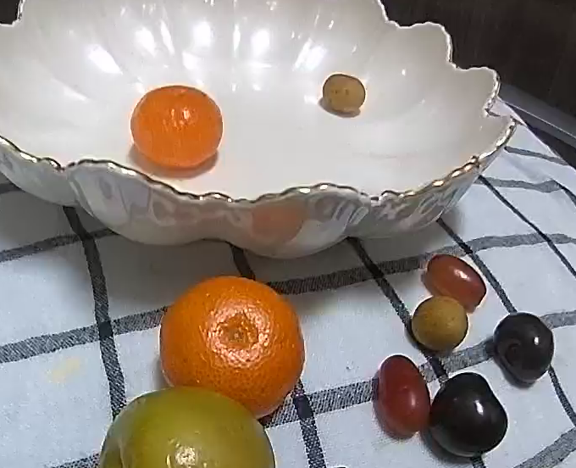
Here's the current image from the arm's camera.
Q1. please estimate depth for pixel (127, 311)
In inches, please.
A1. Approximately 7.6 in.

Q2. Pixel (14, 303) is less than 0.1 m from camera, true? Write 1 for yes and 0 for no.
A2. 0

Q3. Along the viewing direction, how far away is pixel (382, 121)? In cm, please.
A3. Approximately 32.1 cm.

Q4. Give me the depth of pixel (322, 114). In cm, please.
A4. Approximately 32.3 cm.

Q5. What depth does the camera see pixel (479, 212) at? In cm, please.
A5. Approximately 28.7 cm.

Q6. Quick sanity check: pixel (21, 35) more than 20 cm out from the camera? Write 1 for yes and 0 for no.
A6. 1

